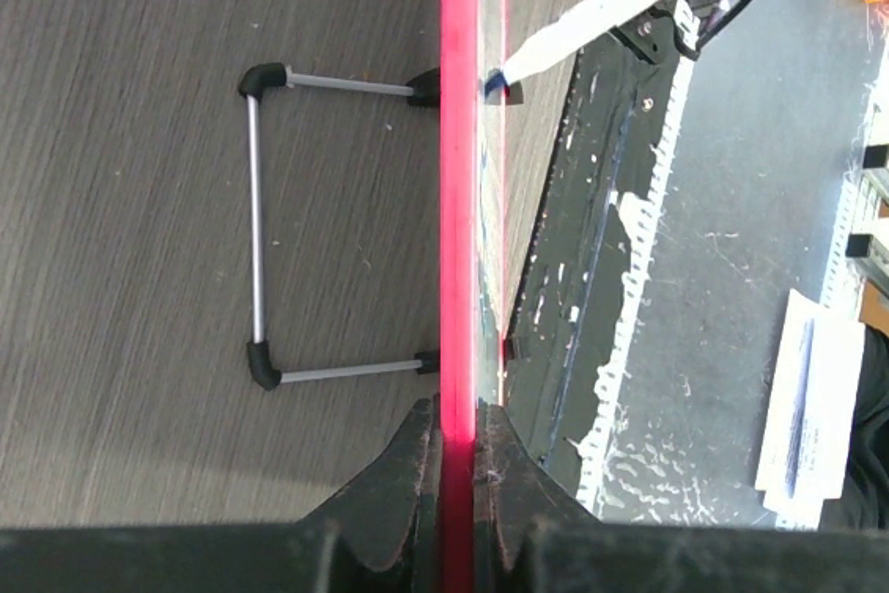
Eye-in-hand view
Taken left-right from the claw, the marker at (556,35) is located 2.4 cm to the right.
For the fingertips to be even with the marker at (556,35), the arm must advance 7.7 cm.
